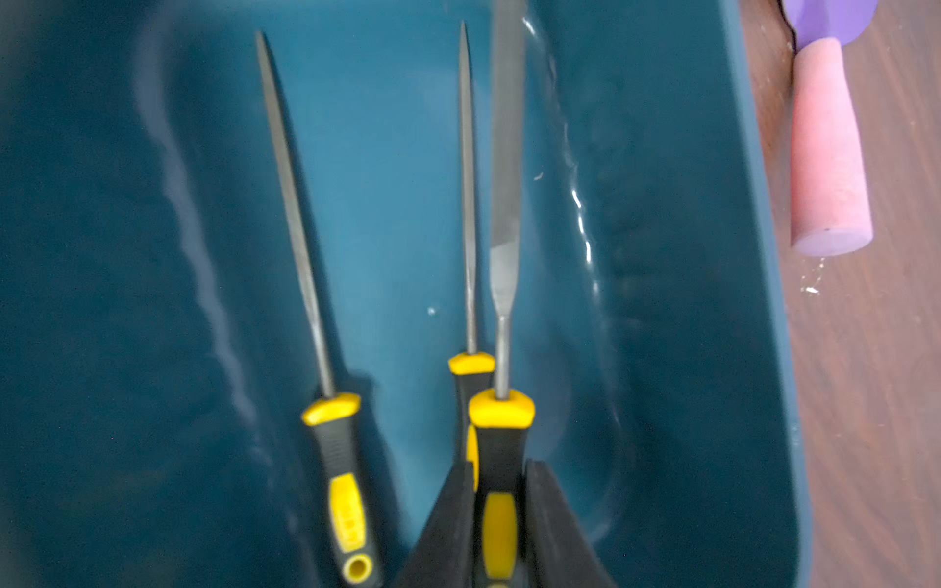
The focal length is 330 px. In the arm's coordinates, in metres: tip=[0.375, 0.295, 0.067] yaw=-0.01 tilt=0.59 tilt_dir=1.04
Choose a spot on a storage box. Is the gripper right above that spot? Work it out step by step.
Storage box: at (662, 255)
Spot straight below the gripper: (462, 440)
Error right in the picture ≈ 0.057 m
Error up in the picture ≈ 0.065 m
Picture right, in the arm's axes = (cos(yaw), sin(yaw)) = (cos(-0.01), sin(-0.01)) = (1.000, -0.010)
Picture up, in the arm's axes = (-sin(yaw), cos(yaw)) = (0.010, 1.000)
Move = error right × picture right + error up × picture up = 0.057 × (1.000, -0.010) + 0.065 × (0.010, 1.000) = (0.058, 0.064) m
Target = tip + move = (0.375, 0.295) + (0.058, 0.064) = (0.433, 0.359) m
Length of the move = √(0.058² + 0.064²) = 0.086 m
Lined up (within 0.02 m)? 0.086 ≥ 0.02, so no
